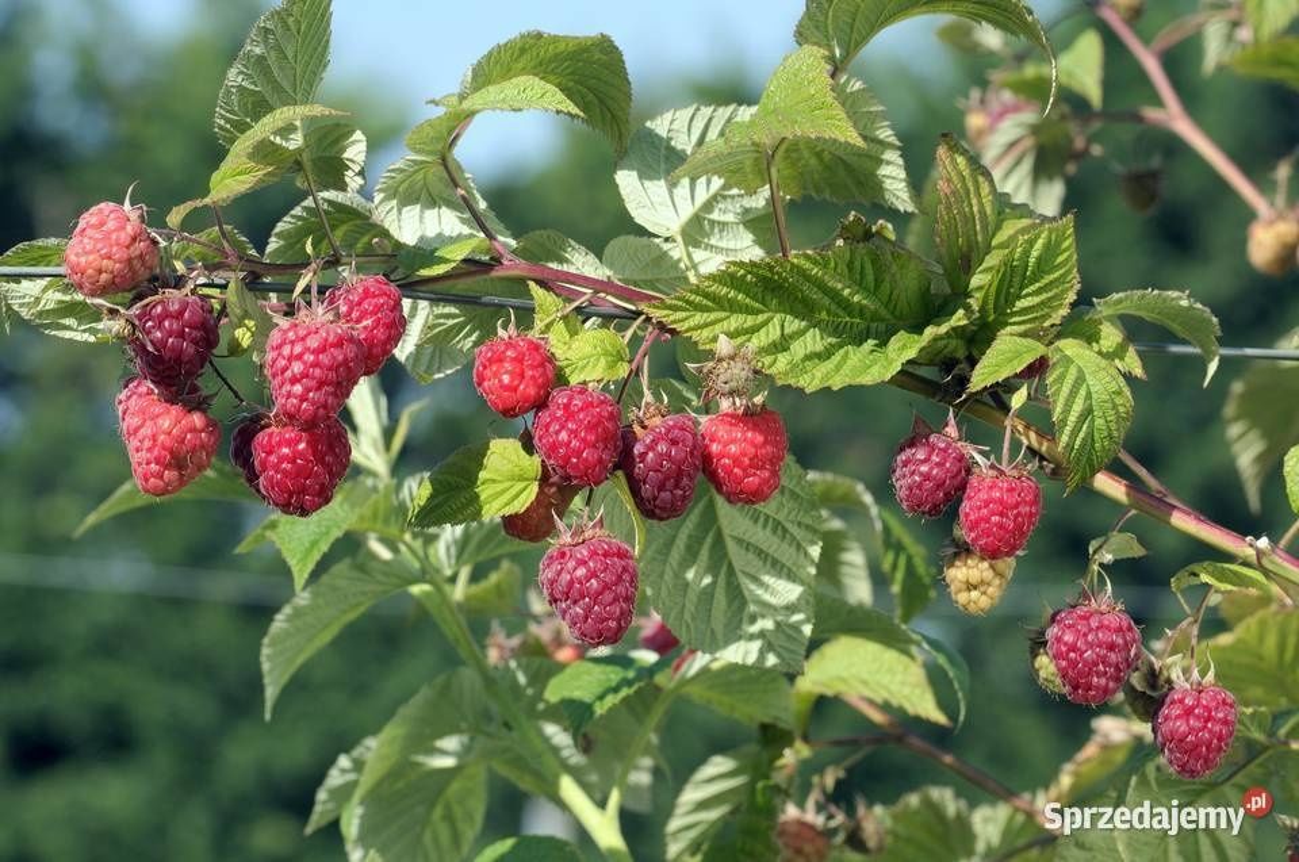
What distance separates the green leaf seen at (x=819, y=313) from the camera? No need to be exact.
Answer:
64cm.
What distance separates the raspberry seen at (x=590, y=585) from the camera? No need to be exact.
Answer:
63cm.
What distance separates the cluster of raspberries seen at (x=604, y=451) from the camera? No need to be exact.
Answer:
62cm.
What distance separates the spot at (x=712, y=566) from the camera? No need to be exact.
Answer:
71cm.
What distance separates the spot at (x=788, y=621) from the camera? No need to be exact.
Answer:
70cm.
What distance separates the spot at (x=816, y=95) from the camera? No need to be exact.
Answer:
62cm.
